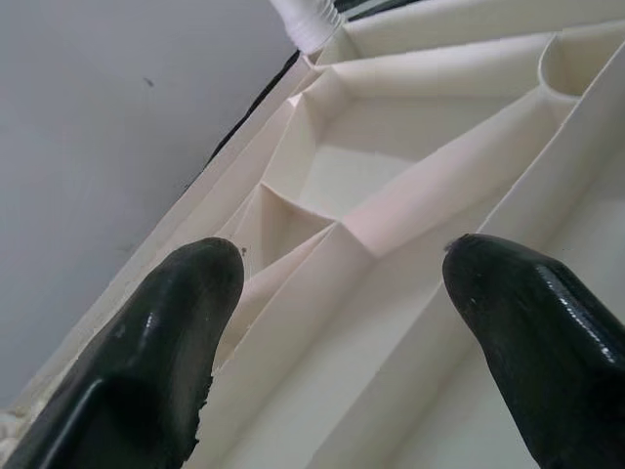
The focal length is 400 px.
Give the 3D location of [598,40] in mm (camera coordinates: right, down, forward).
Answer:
(106, -71, 146)

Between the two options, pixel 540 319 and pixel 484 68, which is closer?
pixel 540 319

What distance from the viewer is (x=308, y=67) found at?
1.116ft

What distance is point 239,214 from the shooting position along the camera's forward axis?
0.847 ft

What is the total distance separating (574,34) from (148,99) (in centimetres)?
41.2

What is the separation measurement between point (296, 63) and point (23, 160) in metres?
0.284

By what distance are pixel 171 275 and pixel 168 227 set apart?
26.9cm

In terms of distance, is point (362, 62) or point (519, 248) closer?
point (519, 248)

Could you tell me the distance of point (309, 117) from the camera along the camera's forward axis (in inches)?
11.79

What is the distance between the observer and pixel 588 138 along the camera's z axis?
132 mm

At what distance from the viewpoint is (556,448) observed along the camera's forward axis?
6.4 centimetres

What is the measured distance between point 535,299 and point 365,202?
0.365ft

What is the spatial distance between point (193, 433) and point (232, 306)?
0.107ft

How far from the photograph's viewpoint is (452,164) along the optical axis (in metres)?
0.163

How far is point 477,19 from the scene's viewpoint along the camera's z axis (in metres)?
0.220

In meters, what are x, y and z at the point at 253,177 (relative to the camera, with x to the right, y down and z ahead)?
(-0.046, -0.041, 0.297)

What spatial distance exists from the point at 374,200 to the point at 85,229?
36.7 centimetres

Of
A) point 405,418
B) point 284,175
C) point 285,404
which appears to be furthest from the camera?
point 284,175

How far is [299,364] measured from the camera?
168 millimetres

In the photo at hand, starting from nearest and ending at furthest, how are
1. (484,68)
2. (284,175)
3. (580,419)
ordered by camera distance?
(580,419) < (484,68) < (284,175)

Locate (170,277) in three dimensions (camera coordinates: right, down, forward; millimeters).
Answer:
(-26, 8, 72)

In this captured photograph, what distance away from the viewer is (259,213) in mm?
243

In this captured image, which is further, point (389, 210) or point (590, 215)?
point (389, 210)
